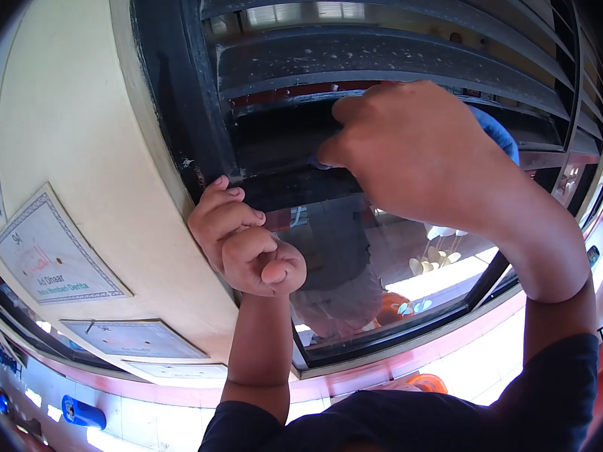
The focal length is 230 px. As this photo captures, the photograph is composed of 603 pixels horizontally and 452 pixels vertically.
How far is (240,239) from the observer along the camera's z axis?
0.480ft

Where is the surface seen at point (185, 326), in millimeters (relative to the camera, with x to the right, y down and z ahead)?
(-182, 157, 307)

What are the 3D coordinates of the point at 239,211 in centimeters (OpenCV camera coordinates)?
(-4.2, -1.0, 15.6)

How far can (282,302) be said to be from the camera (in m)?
0.26

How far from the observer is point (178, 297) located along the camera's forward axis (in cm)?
24.8

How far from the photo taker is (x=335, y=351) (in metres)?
0.73

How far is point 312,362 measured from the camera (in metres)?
0.71

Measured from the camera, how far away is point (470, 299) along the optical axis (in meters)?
0.72

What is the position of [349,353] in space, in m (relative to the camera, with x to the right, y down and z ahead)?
(0.173, 0.460, 0.736)

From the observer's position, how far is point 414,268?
56.7 cm

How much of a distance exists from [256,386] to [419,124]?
34.3cm

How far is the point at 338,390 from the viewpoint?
5.261ft

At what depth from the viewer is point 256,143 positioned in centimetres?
21.5
